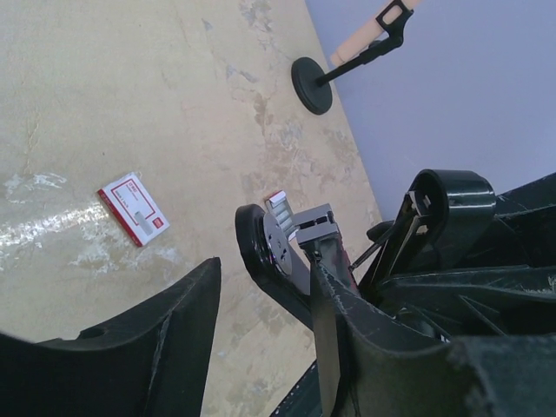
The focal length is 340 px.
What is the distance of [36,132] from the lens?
298mm

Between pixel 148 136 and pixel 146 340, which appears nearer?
pixel 146 340

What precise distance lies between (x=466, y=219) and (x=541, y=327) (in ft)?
0.279

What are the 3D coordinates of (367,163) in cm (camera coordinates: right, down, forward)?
(19.8, -11.3, 80.3)

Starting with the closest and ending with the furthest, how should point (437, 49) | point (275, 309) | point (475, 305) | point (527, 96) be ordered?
point (475, 305) < point (275, 309) < point (527, 96) < point (437, 49)

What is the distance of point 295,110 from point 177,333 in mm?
577

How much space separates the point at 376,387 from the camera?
0.054 meters

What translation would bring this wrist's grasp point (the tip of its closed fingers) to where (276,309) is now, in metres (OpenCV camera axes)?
(-0.001, 0.113, 0.325)

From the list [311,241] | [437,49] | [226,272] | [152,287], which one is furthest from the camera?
[437,49]

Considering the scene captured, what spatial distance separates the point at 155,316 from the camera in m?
0.083

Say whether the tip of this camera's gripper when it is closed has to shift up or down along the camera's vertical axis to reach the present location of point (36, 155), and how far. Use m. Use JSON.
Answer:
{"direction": "up", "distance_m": 0.074}

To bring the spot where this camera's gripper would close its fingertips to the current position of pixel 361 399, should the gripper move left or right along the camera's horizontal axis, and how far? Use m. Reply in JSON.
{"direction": "right", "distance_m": 0.022}

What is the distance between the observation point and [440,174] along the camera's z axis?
132 mm

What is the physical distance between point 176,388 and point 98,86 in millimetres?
361

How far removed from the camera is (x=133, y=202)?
13.41 inches

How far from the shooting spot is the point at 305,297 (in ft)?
0.521

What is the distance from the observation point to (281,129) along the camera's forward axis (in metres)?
0.571

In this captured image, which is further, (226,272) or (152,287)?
(226,272)

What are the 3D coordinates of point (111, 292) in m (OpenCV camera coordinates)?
(-0.162, 0.076, 0.316)

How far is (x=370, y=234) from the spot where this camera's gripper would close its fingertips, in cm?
6.9

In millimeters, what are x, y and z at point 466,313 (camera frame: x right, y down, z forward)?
(95, 53, 175)

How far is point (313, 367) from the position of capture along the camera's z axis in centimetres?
50.1

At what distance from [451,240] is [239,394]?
1.150 feet

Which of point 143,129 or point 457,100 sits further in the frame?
point 457,100

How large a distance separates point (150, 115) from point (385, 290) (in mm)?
338

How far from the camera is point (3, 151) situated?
0.277 meters

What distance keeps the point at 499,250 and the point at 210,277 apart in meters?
0.173
